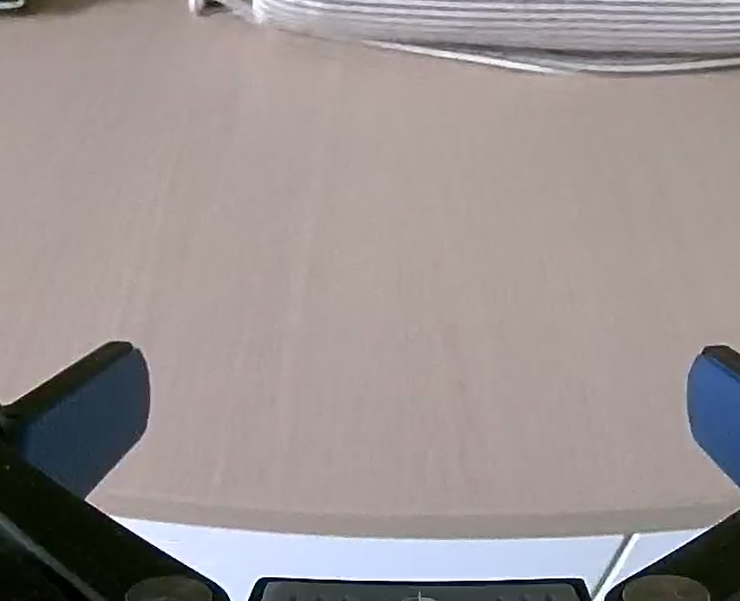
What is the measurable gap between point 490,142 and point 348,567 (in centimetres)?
17.5

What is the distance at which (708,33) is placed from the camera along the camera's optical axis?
341 mm

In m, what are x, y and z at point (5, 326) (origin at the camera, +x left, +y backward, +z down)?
(0.116, -0.252, 0.012)

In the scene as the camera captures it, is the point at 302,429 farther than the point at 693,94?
No

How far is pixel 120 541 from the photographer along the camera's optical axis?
0.075m

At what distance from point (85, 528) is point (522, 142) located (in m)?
0.275

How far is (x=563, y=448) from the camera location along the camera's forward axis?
0.744ft

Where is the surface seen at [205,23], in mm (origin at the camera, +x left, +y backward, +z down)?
(79, -378, -129)

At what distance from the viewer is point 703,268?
27.7 cm

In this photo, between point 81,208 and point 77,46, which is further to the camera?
point 77,46

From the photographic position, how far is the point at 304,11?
0.337 m

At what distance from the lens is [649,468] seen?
223 millimetres

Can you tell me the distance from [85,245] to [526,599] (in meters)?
0.242

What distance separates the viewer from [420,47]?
1.176ft

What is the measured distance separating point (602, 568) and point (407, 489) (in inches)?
2.54

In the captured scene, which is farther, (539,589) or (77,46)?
(77,46)

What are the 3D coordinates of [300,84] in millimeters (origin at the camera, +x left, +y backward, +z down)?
(30, -345, -90)

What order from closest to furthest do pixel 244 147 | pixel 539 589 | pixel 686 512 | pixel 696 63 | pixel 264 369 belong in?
pixel 539 589 < pixel 686 512 < pixel 264 369 < pixel 244 147 < pixel 696 63

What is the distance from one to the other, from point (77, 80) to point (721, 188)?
0.895 feet

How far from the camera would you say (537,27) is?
0.341m

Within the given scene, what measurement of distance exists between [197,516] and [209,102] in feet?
0.600

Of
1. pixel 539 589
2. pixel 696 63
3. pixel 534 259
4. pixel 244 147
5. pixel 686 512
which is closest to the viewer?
pixel 539 589

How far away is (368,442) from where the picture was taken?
22.6cm
